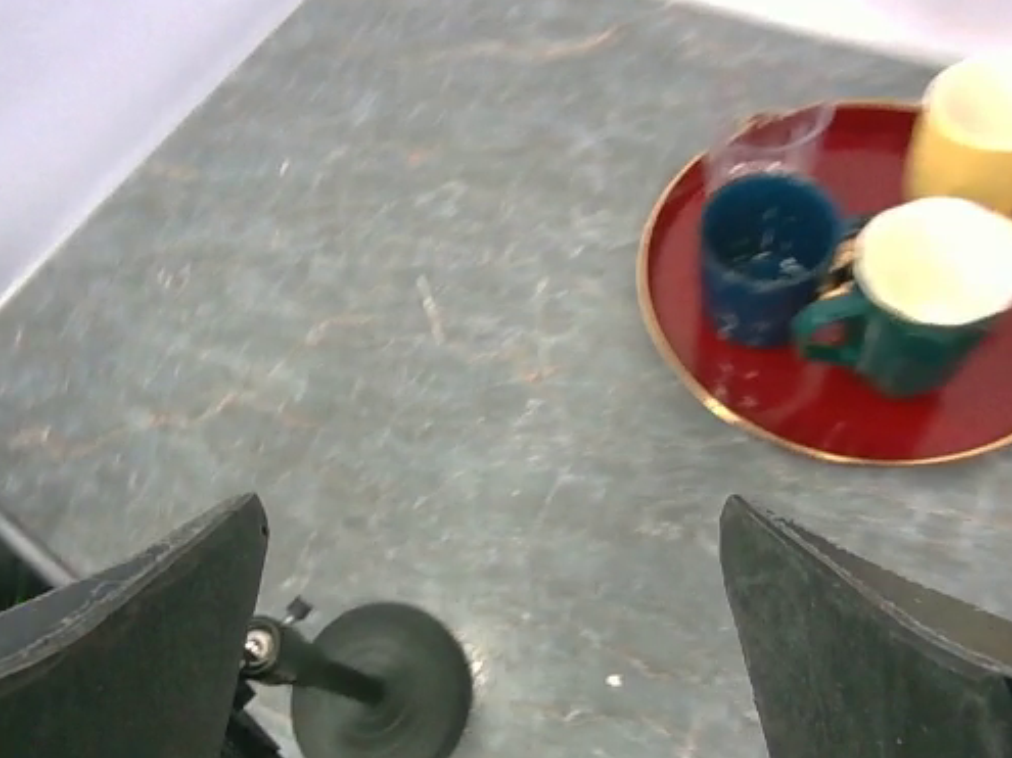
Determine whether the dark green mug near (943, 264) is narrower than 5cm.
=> no
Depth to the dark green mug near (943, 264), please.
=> 42.5cm
